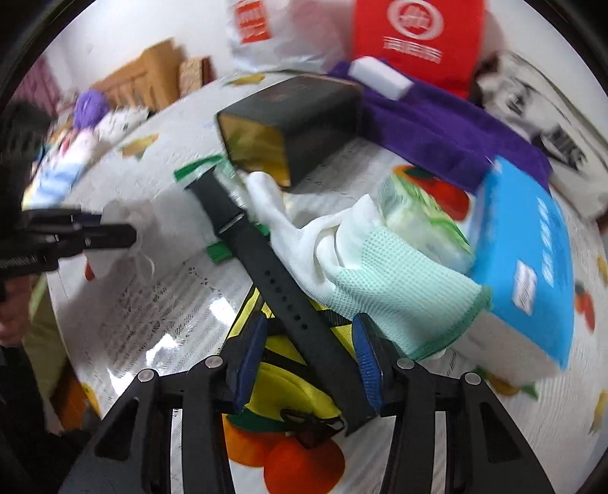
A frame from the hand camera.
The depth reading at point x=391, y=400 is 6.0 centimeters.
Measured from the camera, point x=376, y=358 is 7.7 centimeters away.
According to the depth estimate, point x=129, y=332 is 12.7 centimeters from the camera.
